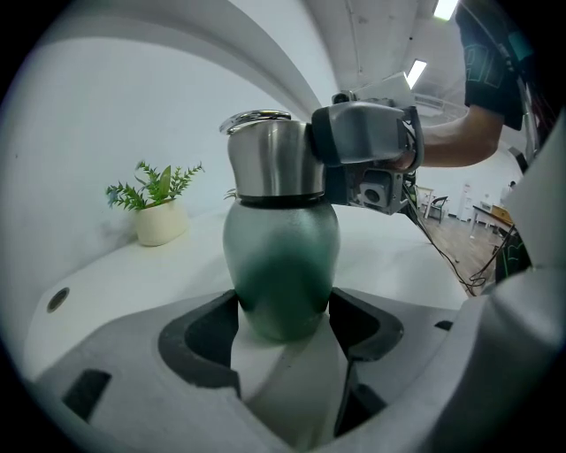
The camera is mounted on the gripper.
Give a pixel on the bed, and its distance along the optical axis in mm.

not in frame

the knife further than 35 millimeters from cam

can't see any knife

